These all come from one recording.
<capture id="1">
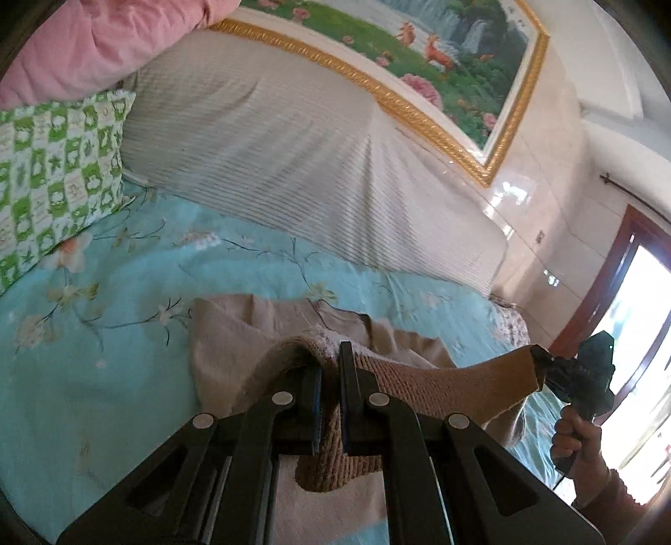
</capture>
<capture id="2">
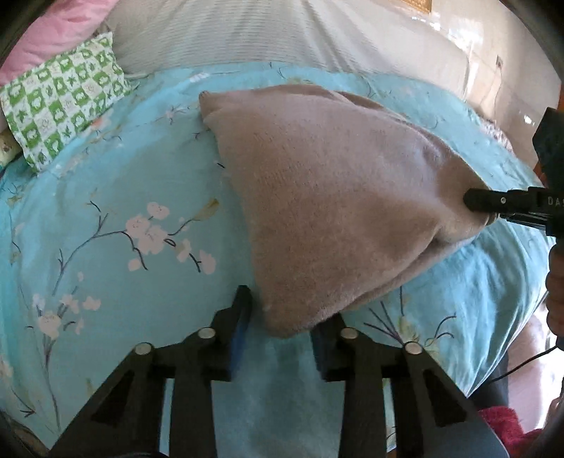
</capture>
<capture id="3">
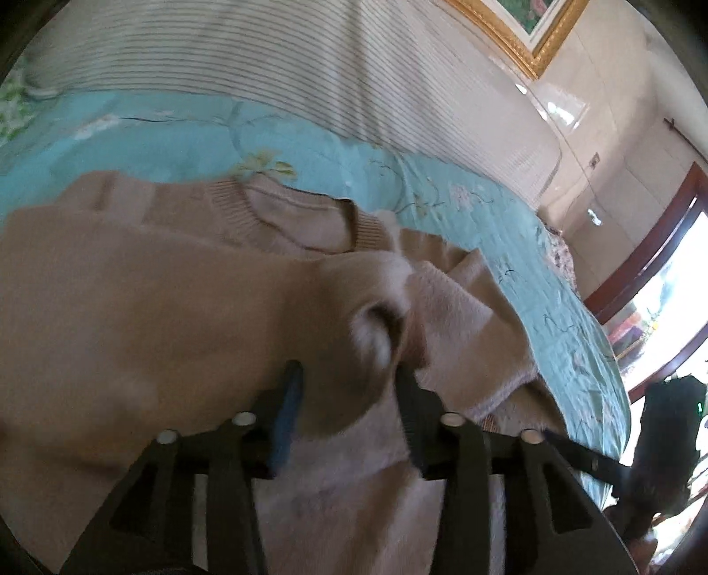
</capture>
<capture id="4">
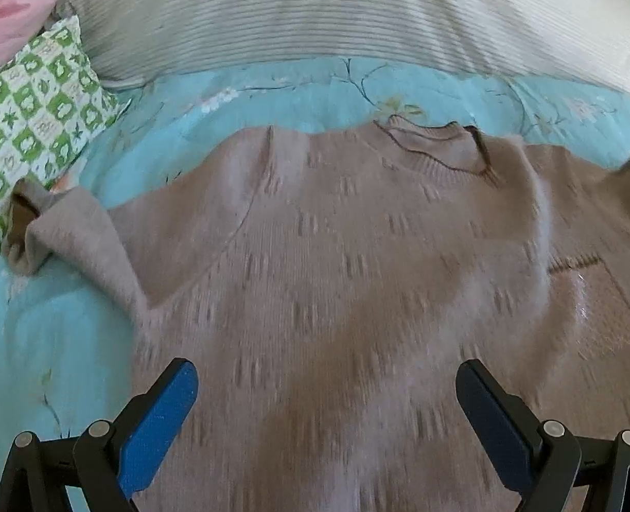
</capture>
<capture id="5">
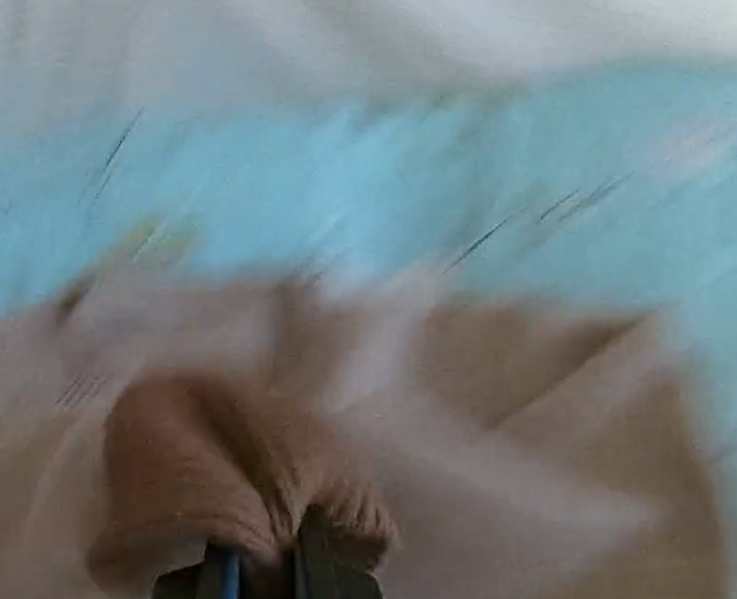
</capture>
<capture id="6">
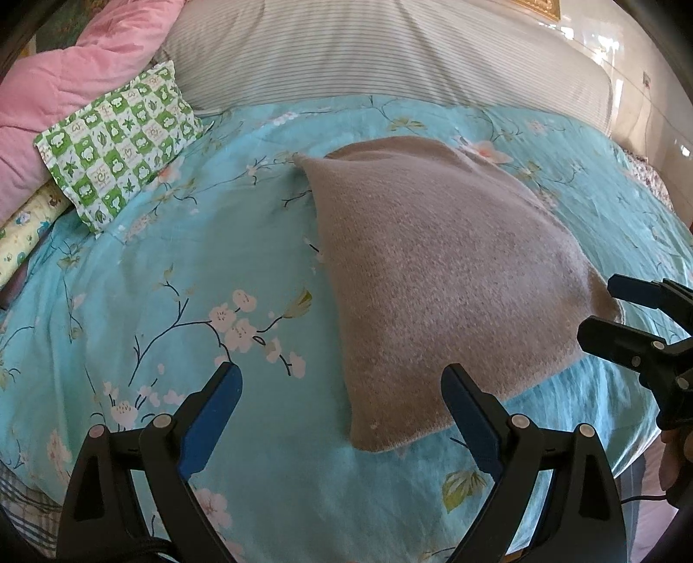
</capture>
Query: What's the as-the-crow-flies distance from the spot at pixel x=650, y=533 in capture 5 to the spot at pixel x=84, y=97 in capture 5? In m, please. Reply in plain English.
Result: roughly 0.488 m
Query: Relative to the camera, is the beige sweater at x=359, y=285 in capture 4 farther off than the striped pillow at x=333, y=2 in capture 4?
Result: No.
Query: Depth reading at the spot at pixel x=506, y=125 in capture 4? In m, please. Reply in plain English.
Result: I'd estimate 0.358 m.
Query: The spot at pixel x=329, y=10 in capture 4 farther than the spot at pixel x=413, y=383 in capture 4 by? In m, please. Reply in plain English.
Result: Around 0.212 m deeper.
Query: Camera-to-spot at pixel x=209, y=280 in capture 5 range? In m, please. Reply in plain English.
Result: 0.287 m or so.
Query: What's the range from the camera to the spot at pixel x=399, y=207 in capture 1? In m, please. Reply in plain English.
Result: Approximately 0.642 m.
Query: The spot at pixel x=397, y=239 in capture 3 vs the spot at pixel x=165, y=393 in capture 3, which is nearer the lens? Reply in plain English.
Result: The spot at pixel x=165, y=393 in capture 3 is closest.
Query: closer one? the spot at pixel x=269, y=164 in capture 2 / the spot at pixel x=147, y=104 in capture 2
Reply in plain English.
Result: The spot at pixel x=269, y=164 in capture 2.
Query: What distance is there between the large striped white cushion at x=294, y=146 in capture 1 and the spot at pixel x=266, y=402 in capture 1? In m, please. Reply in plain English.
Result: Roughly 0.508 m in a straight line.
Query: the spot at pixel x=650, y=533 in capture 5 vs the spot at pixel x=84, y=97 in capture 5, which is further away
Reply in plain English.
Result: My answer is the spot at pixel x=84, y=97 in capture 5.
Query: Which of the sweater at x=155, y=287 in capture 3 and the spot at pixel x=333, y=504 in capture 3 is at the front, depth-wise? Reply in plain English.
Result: The spot at pixel x=333, y=504 in capture 3 is closest.
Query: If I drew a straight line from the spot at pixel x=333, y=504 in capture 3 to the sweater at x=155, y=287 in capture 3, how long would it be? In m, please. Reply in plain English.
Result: 0.156 m or so.
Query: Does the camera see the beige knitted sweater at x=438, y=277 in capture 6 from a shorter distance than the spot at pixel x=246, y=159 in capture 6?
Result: Yes.
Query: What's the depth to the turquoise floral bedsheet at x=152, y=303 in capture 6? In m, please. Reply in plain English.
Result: Depth: 0.204 m.
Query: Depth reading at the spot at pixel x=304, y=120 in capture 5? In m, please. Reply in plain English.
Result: Roughly 0.405 m.
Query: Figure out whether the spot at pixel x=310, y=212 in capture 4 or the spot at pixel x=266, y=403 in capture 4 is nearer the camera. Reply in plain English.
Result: the spot at pixel x=266, y=403 in capture 4
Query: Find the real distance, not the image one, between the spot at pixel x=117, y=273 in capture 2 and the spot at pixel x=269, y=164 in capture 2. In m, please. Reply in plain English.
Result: It comes to 0.136 m.
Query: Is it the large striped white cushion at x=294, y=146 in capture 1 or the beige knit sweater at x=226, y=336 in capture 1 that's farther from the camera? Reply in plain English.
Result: The large striped white cushion is the more distant one.
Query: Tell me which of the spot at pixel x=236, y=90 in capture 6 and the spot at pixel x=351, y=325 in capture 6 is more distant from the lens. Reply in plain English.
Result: The spot at pixel x=236, y=90 in capture 6 is the farther one.
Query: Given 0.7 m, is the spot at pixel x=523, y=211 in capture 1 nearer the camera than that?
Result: No.
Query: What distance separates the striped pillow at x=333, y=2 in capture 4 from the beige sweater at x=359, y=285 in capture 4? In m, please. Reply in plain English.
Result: My estimate is 0.429 m.
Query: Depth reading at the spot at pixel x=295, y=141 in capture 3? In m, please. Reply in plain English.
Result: Estimated at 0.319 m.
